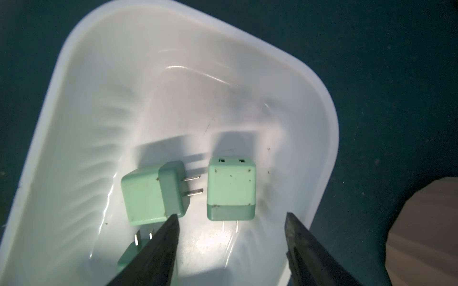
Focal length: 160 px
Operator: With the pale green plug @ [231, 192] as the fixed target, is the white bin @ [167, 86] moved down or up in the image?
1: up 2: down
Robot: 2
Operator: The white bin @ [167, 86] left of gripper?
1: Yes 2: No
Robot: 1
